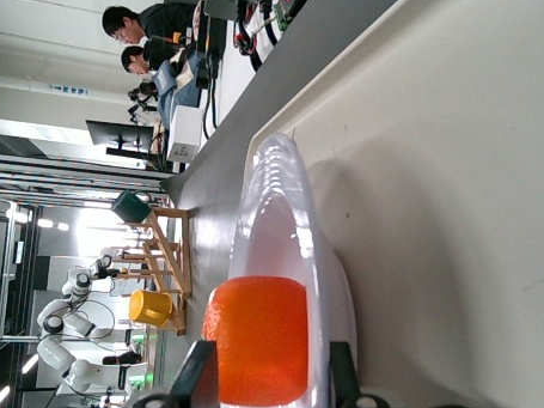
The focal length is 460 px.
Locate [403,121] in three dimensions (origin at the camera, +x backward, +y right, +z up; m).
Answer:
(-0.193, 0.055, 0.035)

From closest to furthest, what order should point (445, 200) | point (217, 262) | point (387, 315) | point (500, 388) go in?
point (500, 388) < point (445, 200) < point (387, 315) < point (217, 262)

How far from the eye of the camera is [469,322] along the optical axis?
0.141 m

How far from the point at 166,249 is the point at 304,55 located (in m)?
0.719

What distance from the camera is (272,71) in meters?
0.447

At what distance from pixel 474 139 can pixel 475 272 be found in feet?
0.142

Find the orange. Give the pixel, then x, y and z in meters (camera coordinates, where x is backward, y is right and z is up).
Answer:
(258, 341), at (-0.201, -0.006, -0.060)

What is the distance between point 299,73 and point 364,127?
0.145 metres

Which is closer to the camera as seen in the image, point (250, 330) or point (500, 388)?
point (500, 388)

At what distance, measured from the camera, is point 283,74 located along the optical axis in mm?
401

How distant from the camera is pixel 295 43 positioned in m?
0.376

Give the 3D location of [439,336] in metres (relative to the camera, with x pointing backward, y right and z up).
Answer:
(-0.154, 0.057, -0.045)

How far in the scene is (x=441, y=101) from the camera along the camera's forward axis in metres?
0.168

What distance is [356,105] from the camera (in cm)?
23.9

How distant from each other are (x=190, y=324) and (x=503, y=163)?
31.94 inches

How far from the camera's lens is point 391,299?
0.188 meters

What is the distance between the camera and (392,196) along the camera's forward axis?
19.5cm

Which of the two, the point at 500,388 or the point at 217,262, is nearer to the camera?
the point at 500,388

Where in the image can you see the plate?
[281, 198]
